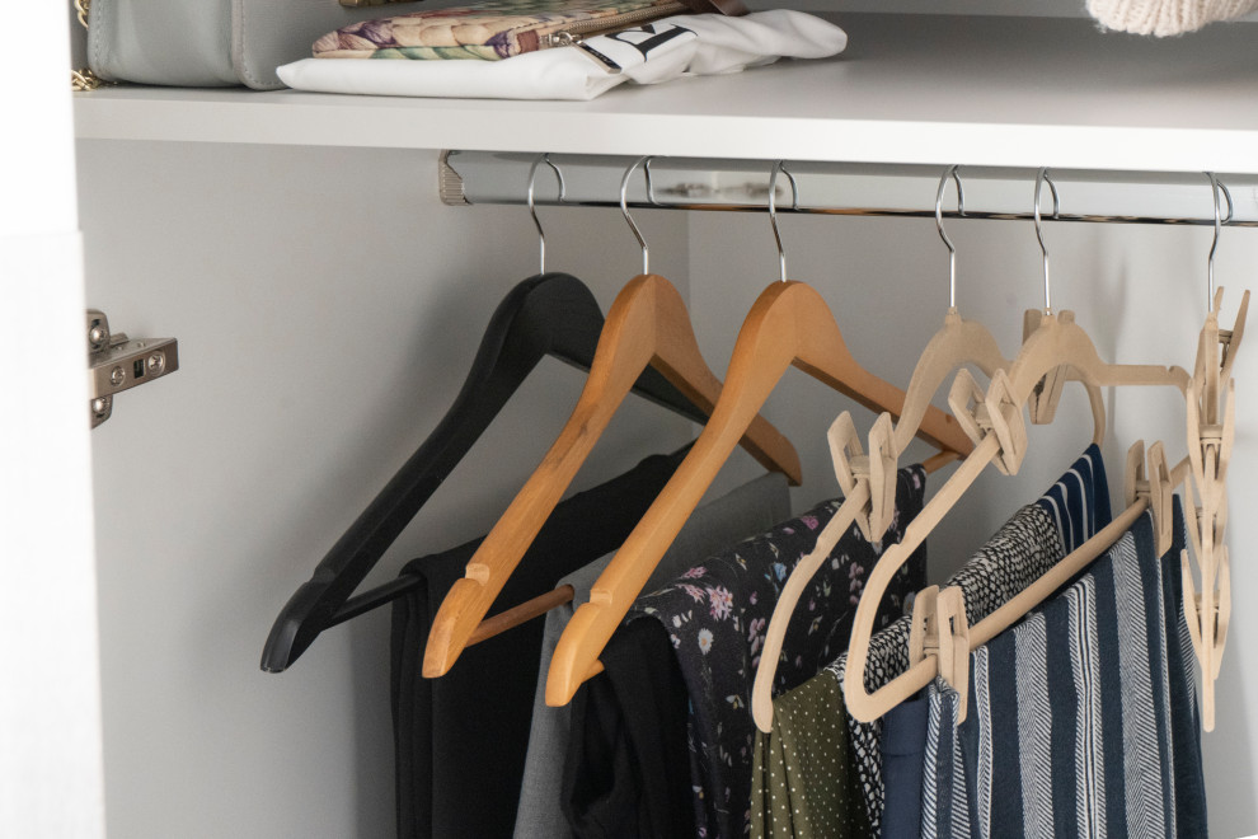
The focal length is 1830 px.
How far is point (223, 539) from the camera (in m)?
0.929
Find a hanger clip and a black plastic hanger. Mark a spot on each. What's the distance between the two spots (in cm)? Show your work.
Hanger clip: pixel (943, 638), depth: about 86.8 cm
Black plastic hanger: pixel (468, 418), depth: about 98.4 cm
Gap in the image plane: about 25.8 cm
Depth gap = 98.4 - 86.8 = 11.6 cm
Straight-line distance = sqrt(gap in the image plane^2 + depth gap^2) = sqrt(25.8^2 + 11.6^2) = 28.3 cm
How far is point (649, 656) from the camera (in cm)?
89.8
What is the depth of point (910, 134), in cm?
74.3
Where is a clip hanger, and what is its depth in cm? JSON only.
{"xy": [1211, 496], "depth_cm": 94.6}
